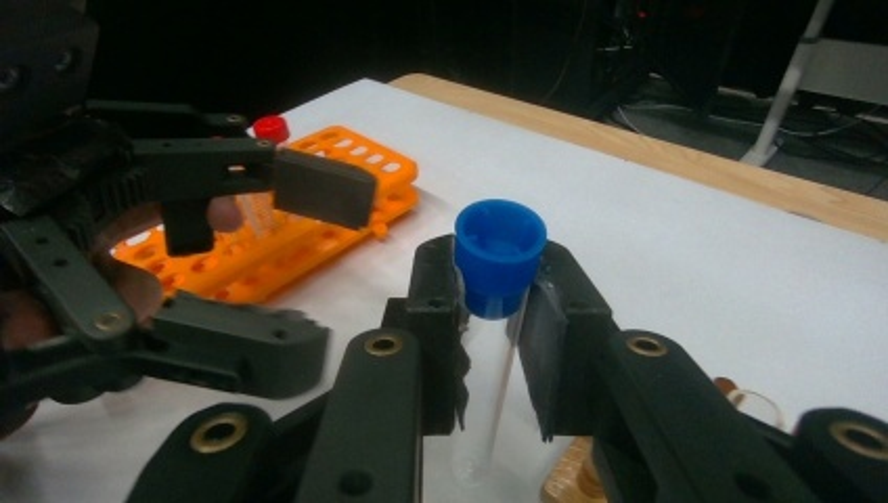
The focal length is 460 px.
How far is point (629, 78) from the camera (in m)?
1.91
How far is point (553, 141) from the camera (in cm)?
48.2
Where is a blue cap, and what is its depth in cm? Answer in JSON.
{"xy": [499, 252], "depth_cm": 7.4}
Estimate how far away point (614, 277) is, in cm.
32.8
